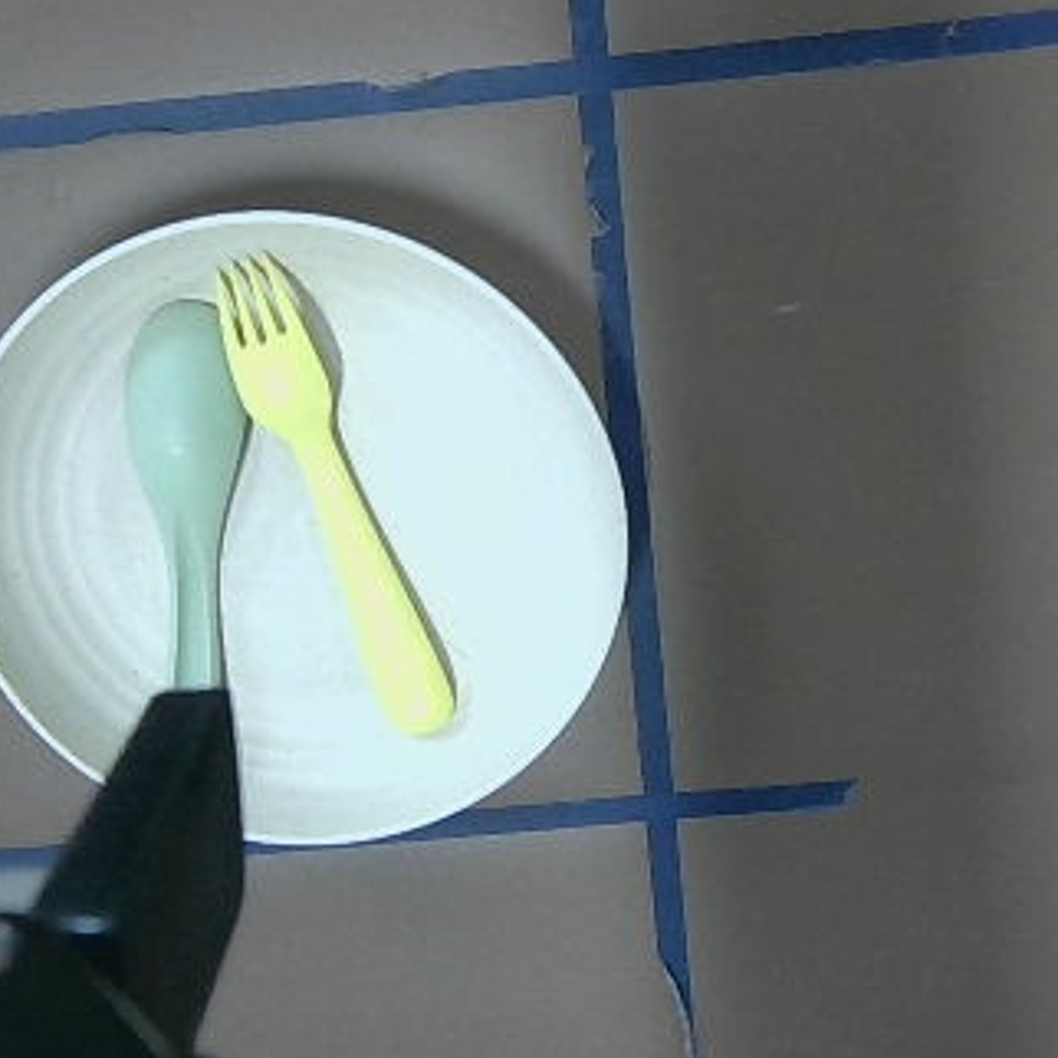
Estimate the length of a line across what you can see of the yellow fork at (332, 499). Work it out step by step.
Actual span ≈ 15.7 cm
Opposite edges: (236, 265), (429, 736)
Apparent span = √((429 − 236)² + (736 − 265)²) = 509 px
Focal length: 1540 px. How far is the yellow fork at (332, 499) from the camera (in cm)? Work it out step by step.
Distance = focal length × actual span / apparent span = 1540 × 15.7 / 509 = 47.5 cm
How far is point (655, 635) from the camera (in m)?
0.485
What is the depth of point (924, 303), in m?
0.452
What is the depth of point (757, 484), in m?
0.470
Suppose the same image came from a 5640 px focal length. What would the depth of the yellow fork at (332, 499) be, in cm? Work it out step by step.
Distance = focal length × actual span / apparent span = 5640 × 15.7 / 509 = 174.0 cm
